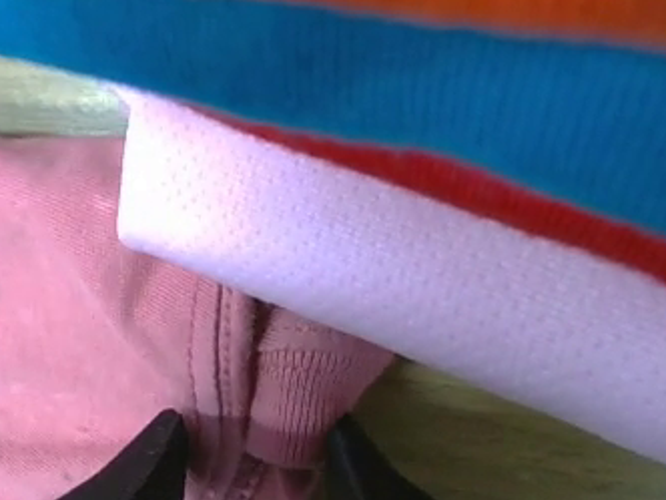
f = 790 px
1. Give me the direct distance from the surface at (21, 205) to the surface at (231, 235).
9.0cm
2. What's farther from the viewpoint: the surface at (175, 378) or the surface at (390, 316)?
The surface at (175, 378)
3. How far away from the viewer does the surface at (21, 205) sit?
14.6cm
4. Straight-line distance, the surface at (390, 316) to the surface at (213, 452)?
8.5cm
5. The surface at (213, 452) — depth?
14.4cm
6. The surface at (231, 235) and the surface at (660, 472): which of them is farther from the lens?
The surface at (660, 472)
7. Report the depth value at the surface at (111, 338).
14.7cm
